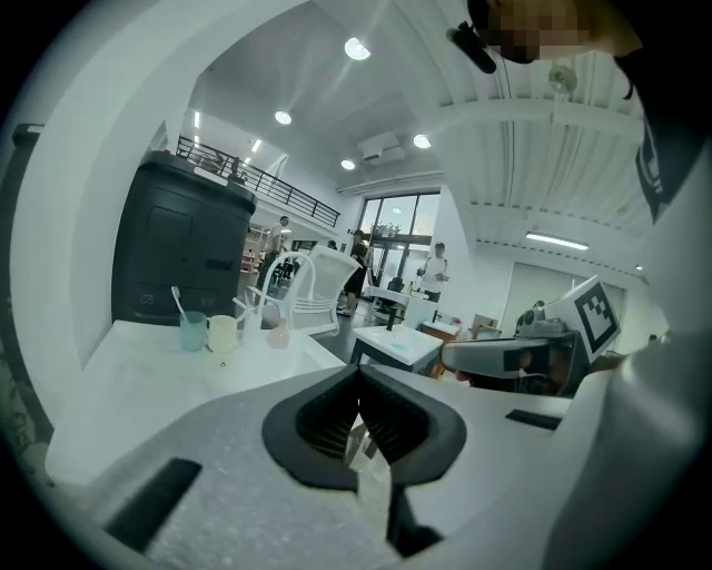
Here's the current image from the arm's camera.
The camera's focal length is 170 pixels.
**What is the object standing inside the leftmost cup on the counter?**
It is a toothbrush.

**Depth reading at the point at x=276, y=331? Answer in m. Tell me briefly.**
I'd say 0.6m.

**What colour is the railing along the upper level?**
The railing is black.

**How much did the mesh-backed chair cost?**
Can't tell from the photo.

